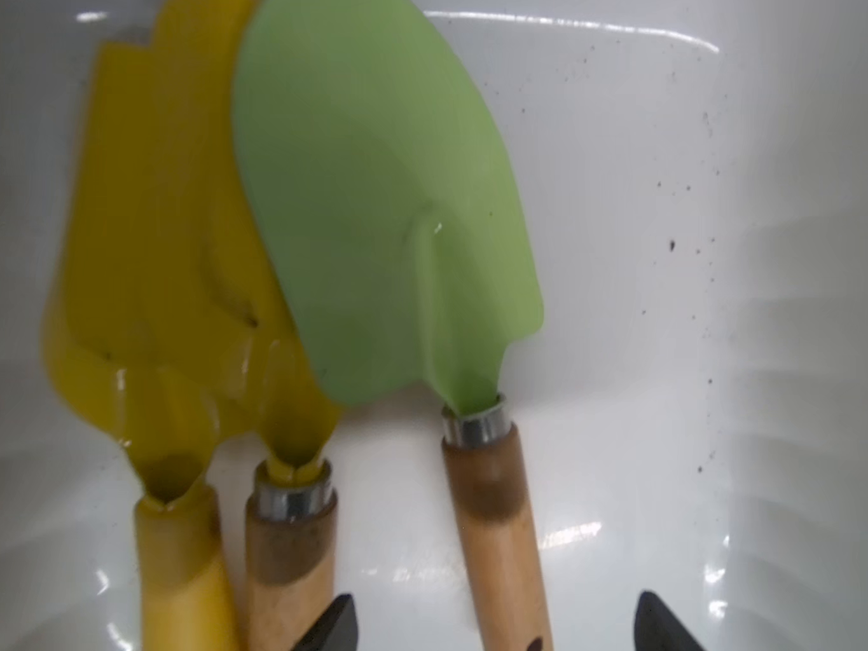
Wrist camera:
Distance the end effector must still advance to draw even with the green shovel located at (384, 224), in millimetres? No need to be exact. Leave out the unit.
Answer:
41
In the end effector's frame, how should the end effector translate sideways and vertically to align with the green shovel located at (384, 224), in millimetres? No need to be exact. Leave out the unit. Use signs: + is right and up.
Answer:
-25, 72
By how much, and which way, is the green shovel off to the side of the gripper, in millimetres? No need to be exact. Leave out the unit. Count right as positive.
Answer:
-25
